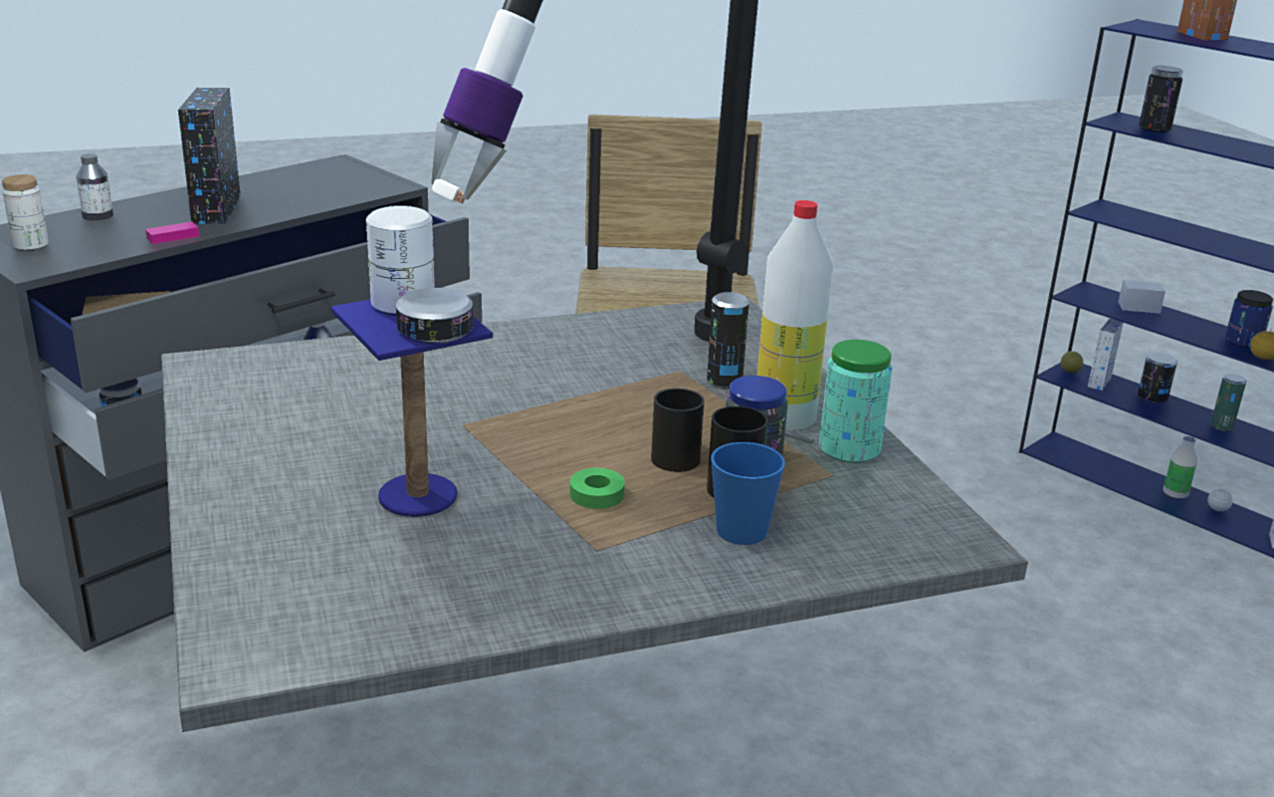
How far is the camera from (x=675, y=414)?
1.664m

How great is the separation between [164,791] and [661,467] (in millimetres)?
1194

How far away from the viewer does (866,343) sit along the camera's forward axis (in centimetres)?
173.0

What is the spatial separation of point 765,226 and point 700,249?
122.04 inches

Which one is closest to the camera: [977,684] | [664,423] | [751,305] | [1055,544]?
[664,423]

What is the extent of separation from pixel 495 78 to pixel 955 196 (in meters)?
4.273

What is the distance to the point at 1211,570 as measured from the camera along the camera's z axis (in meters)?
3.044

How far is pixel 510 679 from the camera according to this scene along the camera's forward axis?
259.7cm

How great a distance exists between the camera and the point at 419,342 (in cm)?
146.0

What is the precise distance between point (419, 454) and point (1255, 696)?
6.263 ft

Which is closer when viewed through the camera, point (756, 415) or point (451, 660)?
point (451, 660)

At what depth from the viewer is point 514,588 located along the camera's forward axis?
1.459 metres

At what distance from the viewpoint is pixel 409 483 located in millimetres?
1602

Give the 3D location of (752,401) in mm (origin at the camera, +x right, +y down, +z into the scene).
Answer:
(146, 4, 1655)

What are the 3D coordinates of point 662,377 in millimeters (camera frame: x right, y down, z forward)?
(38, -32, 1952)

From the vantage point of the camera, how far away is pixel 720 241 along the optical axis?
6.592 feet

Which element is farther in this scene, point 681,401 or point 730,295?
point 730,295

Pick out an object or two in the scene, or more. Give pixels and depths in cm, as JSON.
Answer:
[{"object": "cup", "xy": [743, 494], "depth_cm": 151.3}]
